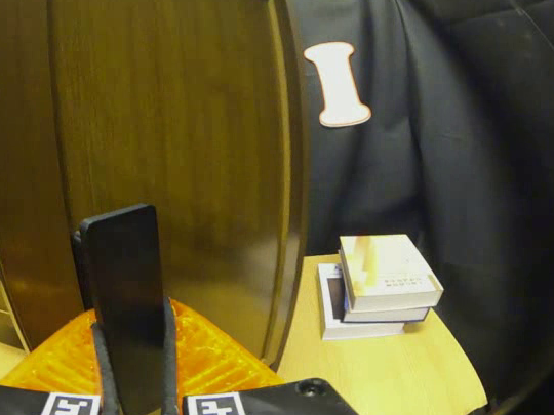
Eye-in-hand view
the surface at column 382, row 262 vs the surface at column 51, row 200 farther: the surface at column 382, row 262
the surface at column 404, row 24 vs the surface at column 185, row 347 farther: the surface at column 404, row 24
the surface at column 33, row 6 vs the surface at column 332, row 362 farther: the surface at column 332, row 362
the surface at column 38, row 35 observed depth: 9.7cm
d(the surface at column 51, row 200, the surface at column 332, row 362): 56.5cm
